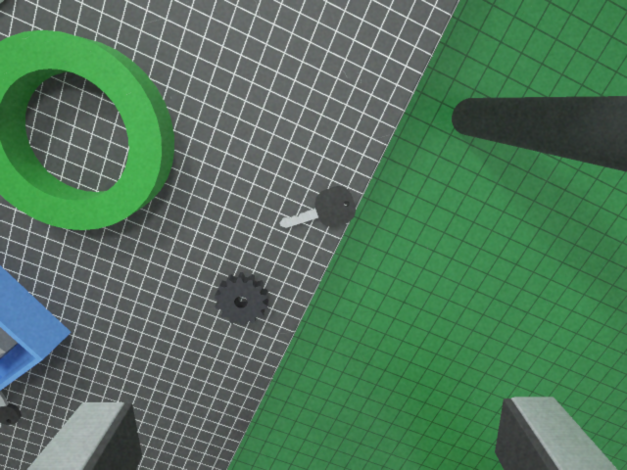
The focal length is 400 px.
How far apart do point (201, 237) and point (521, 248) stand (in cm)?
106.4

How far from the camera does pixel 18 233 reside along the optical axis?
280mm

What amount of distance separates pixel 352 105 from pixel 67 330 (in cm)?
26.8

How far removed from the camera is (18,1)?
0.769ft

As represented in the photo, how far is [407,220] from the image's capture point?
1087 mm

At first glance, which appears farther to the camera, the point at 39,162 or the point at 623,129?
the point at 623,129

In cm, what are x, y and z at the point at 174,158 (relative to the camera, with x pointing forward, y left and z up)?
(26.4, 9.2, 5.1)

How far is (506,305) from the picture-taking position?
1.173 m

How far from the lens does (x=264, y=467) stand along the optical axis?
1.367 metres

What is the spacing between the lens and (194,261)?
0.288m

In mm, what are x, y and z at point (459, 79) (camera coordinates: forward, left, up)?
(972, -357, 379)

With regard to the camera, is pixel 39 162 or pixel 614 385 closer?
pixel 39 162

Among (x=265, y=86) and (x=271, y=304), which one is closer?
(x=265, y=86)

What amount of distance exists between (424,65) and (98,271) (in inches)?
10.43

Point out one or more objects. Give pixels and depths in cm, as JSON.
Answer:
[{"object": "gear", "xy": [246, 291], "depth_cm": 28.5}, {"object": "key", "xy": [327, 209], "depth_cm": 27.3}]

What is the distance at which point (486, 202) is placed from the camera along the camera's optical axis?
3.515ft

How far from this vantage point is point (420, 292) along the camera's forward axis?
115.7 cm

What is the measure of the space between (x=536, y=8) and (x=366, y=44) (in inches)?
36.60
